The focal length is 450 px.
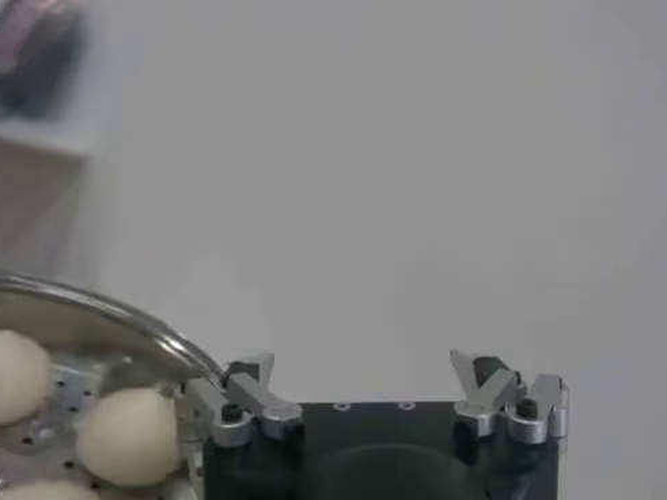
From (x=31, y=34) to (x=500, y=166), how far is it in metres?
1.140

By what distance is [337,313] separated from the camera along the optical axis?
60.4cm

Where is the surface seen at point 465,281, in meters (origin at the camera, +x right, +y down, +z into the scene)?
(0.153, 0.037, 0.515)

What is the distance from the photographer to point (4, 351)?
0.323m

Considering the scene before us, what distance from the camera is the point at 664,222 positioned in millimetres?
403

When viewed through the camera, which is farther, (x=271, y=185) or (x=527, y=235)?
(x=271, y=185)

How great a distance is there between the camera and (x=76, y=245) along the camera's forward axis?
36.81 inches

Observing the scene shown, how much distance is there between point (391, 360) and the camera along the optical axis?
55.4cm

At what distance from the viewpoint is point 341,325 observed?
59.8cm

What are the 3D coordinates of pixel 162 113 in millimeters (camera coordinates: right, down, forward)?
(-326, -260, 861)

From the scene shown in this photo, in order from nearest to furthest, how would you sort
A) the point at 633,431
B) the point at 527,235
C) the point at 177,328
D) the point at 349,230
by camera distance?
the point at 633,431, the point at 527,235, the point at 349,230, the point at 177,328

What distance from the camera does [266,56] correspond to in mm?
746

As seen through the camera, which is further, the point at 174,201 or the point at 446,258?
the point at 174,201

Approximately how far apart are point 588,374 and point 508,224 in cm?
17.0

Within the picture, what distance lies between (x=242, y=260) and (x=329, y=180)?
18.7cm

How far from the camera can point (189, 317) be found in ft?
2.418

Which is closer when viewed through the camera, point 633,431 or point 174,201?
point 633,431

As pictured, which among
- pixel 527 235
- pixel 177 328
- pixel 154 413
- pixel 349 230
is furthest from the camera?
pixel 177 328

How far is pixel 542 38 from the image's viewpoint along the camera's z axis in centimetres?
49.9

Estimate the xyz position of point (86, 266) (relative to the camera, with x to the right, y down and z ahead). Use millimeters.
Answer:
(-496, 34, 904)

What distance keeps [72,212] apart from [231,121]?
45.3cm

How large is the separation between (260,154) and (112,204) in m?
0.372

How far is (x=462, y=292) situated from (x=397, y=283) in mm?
86
